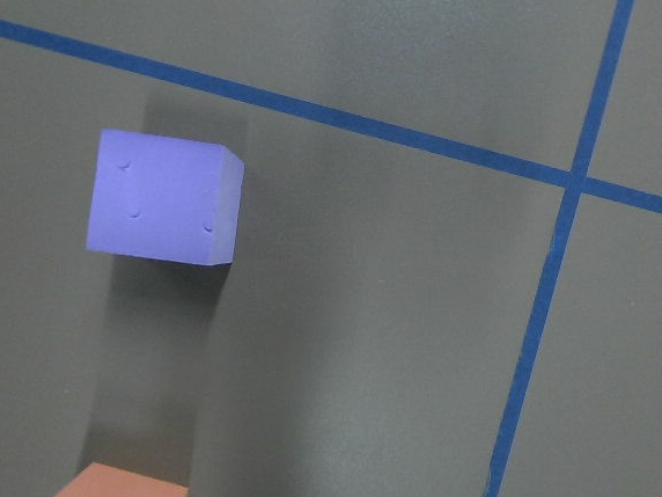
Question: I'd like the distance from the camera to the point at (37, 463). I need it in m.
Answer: 0.328 m

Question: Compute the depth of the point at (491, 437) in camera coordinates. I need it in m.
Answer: 0.326 m

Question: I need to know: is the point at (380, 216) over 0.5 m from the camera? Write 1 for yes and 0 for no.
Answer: 0

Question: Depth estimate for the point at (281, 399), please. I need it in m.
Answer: 0.326 m

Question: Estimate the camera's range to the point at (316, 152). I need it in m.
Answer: 0.324 m

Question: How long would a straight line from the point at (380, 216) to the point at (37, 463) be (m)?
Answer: 0.258 m

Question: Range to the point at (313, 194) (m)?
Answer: 0.324 m

